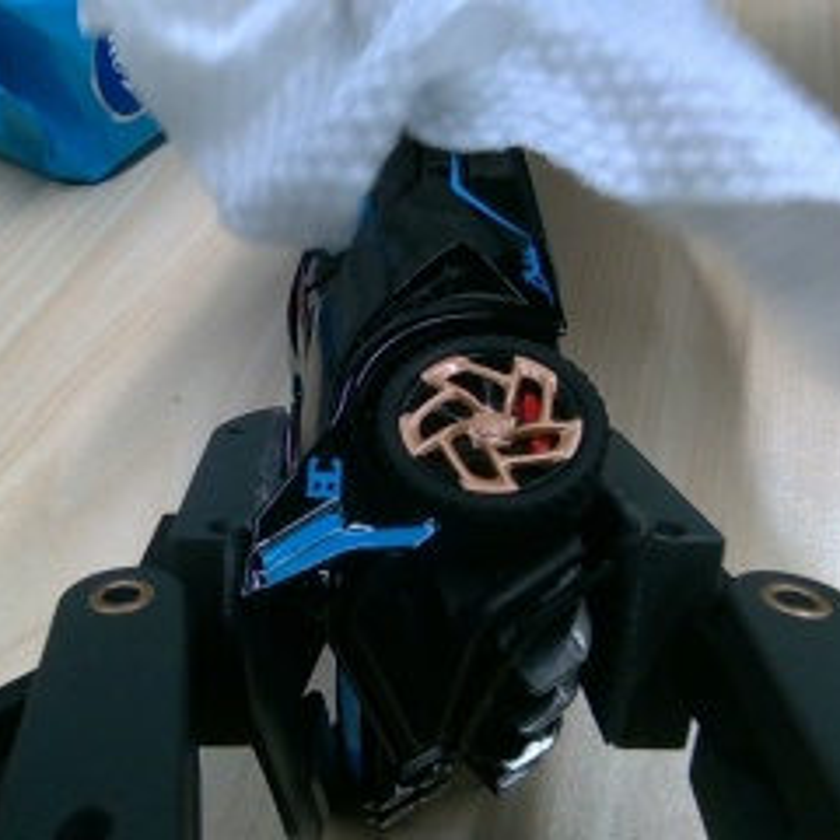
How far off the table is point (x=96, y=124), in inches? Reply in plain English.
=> Measured up from the table, point (x=96, y=124) is at 0.7 inches.
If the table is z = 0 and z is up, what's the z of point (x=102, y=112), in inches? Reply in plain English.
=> Point (x=102, y=112) is 0.8 inches above the table.
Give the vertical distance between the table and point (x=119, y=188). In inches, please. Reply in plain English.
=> Relative to the table, the height of point (x=119, y=188) is 0.0 inches.
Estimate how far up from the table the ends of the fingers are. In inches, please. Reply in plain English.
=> The fingertips are 1.1 inches off the table.
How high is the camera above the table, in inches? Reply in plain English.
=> The lens's height over the table is 4.8 inches.
